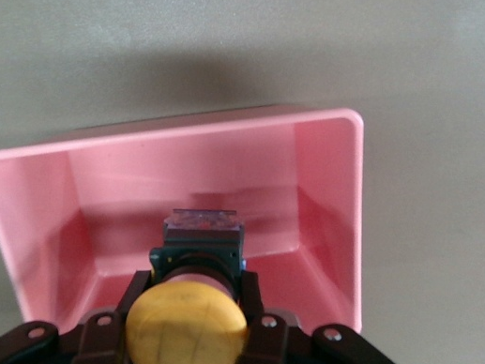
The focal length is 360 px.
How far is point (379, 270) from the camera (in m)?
0.24
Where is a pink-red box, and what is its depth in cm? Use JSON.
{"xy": [79, 203], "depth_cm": 20.5}
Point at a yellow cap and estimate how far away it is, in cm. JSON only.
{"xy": [185, 328], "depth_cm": 11.3}
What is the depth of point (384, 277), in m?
0.24
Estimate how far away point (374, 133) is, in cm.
21.5
